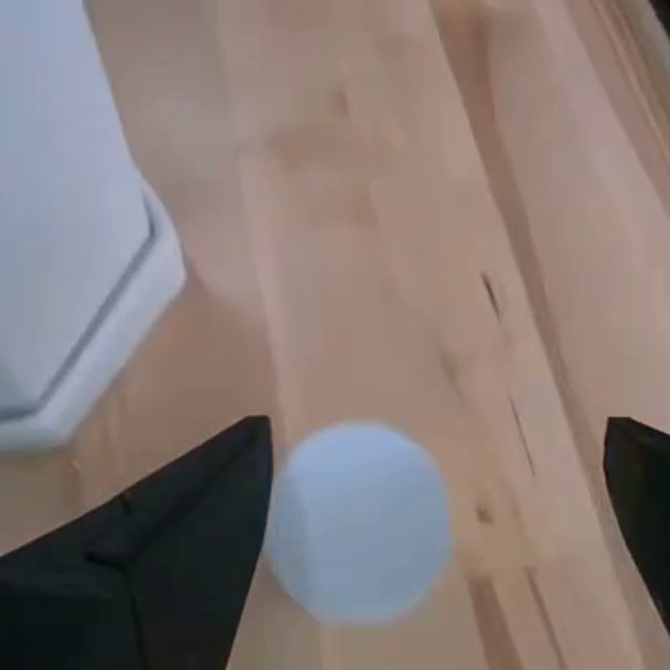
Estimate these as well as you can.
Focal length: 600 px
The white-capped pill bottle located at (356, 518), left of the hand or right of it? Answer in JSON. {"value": "left"}
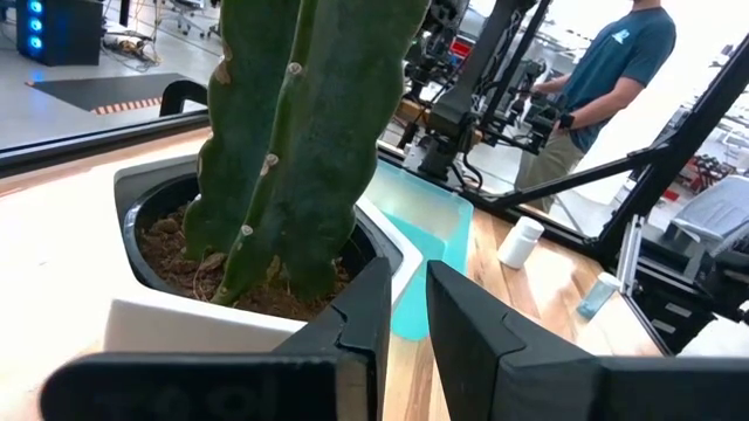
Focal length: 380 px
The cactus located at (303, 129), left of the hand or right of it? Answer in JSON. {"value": "left"}
